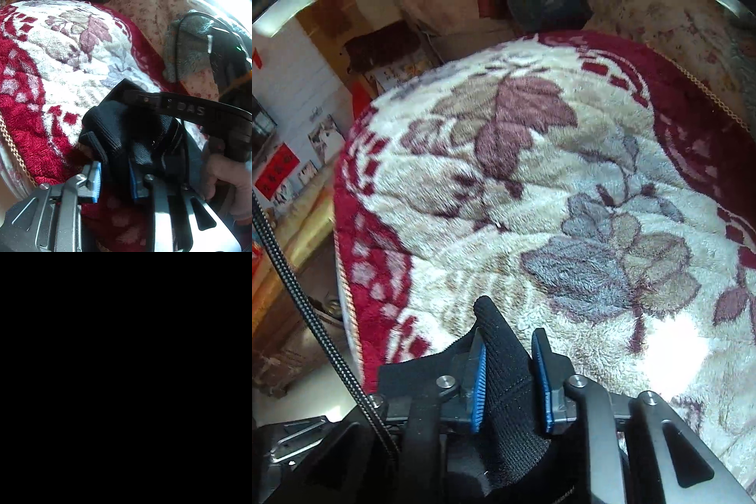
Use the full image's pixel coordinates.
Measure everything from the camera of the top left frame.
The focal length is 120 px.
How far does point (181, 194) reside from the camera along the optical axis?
2.57 inches

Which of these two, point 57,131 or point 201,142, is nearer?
point 57,131

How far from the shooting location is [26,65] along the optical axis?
119 millimetres

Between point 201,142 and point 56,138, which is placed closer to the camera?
point 56,138

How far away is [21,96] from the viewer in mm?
119

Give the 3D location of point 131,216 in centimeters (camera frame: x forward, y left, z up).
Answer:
(11.0, -0.9, -10.5)

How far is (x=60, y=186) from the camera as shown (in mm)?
68

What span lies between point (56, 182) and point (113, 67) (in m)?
0.274

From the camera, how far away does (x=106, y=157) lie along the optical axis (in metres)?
0.106

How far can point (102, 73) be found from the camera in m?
0.237

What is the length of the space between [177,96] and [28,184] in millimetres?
184

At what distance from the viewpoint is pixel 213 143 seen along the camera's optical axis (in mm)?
93

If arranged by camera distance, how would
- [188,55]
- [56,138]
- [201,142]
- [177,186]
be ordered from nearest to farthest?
[177,186] → [56,138] → [201,142] → [188,55]

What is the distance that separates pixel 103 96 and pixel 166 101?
137mm

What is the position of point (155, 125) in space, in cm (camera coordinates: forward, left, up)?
(13.2, -3.4, 0.1)

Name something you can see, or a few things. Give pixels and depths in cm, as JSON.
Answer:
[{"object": "black pants", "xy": [115, 126], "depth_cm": 11.5}, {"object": "red-and-cream floral blanket", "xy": [57, 64], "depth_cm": 16.8}]

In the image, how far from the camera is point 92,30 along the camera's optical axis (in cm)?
20.5

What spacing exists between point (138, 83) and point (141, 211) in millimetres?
268
